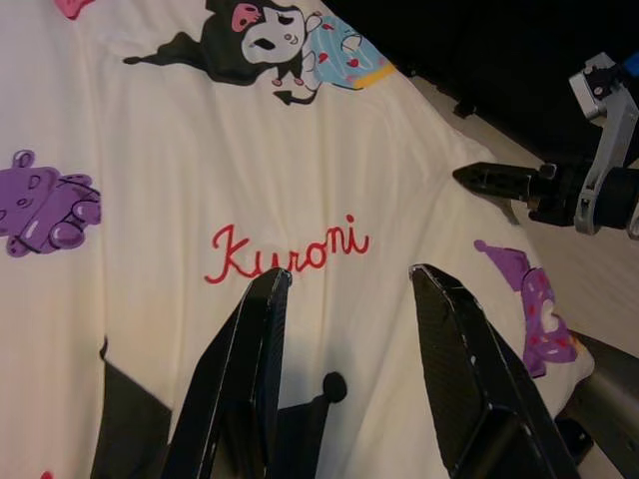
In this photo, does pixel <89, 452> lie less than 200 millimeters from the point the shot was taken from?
No
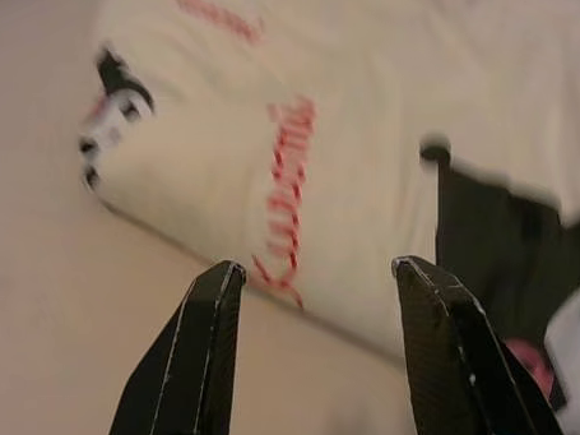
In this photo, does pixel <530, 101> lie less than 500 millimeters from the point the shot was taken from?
Yes
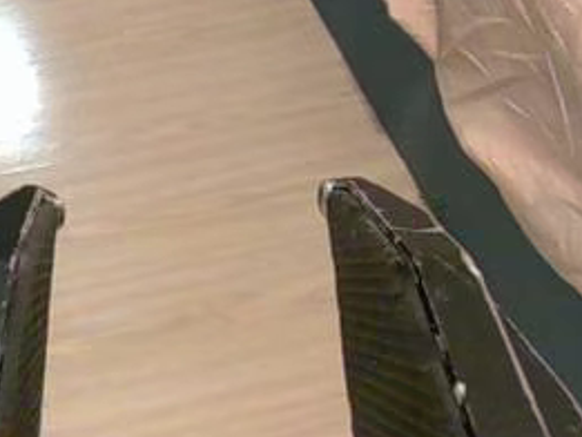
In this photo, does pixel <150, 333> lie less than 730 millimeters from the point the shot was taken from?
No
